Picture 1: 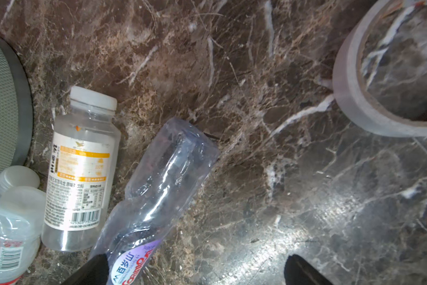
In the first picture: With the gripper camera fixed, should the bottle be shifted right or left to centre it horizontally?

right

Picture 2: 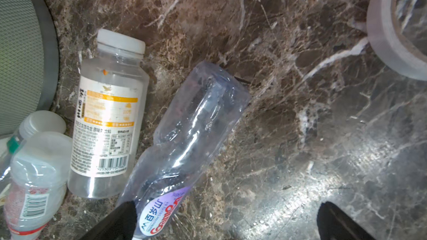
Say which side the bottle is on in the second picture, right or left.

left

